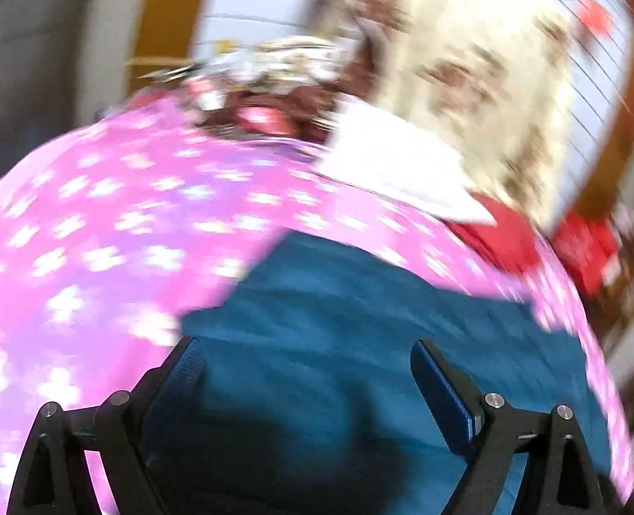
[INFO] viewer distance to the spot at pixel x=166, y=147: 0.461 m
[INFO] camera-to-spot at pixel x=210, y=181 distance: 0.416 m
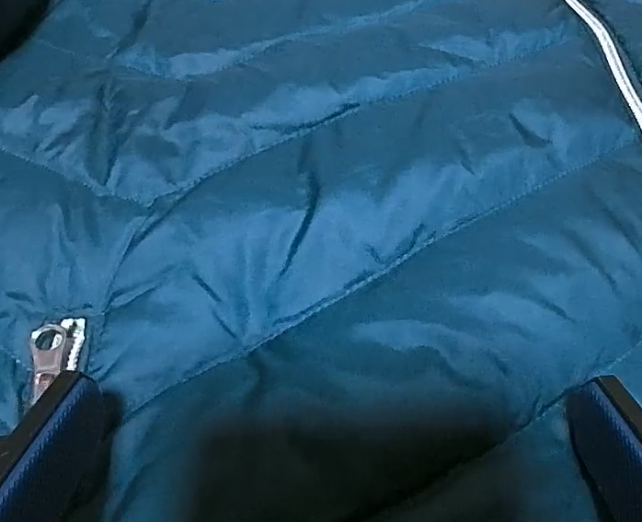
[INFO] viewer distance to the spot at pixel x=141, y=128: 0.160 m
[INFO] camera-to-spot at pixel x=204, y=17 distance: 0.199 m
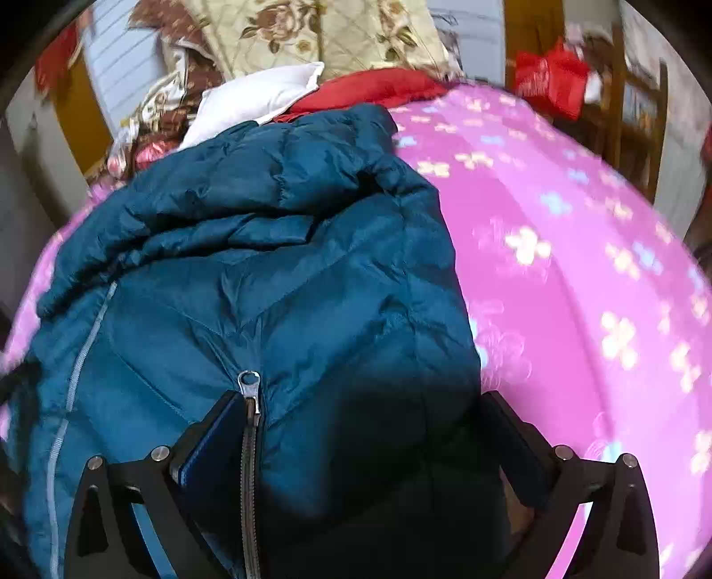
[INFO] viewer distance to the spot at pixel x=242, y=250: 0.164 m
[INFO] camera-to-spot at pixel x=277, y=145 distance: 0.169 m
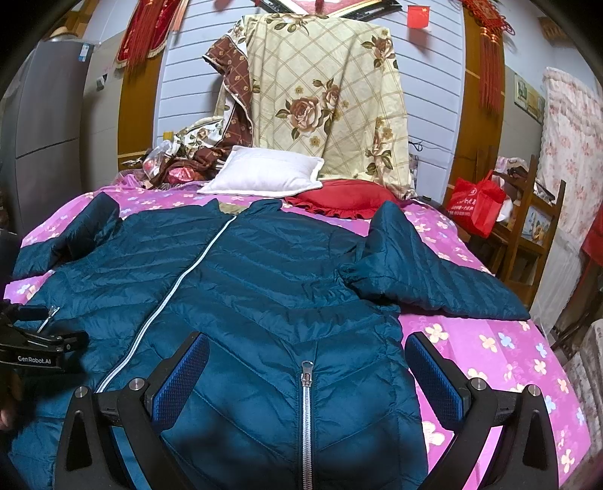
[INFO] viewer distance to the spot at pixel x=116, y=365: 0.152 m
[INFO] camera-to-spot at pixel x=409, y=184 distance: 0.836 m
